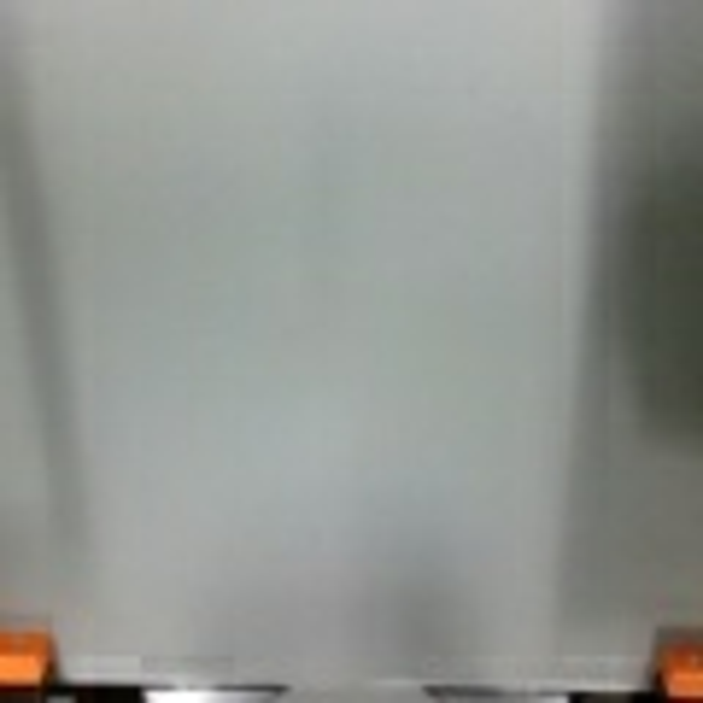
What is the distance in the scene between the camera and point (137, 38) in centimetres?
29.9

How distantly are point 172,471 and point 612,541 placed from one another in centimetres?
18.2

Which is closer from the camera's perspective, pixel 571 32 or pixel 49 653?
pixel 571 32

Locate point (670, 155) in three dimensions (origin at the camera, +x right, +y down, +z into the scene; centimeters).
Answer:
(9.9, -7.6, 30.6)

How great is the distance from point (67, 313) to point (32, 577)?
122 millimetres

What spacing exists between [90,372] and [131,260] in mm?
49

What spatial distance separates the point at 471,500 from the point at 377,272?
0.335ft

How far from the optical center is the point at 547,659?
39.0cm

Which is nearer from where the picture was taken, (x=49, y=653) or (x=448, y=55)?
(x=448, y=55)

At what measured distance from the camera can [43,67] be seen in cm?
30.5

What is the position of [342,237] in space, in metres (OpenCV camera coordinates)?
(-0.014, -0.052, 0.321)

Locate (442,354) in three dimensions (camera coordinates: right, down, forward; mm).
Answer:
(24, -9, 336)

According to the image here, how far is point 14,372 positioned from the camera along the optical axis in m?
0.349

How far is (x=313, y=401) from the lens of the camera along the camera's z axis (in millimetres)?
346

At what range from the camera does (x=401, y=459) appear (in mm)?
353

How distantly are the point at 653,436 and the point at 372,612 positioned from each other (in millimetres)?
139

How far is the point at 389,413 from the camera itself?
0.346 m

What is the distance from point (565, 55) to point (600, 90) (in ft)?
0.055

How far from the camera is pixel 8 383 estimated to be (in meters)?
0.351

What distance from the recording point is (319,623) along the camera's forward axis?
386 millimetres
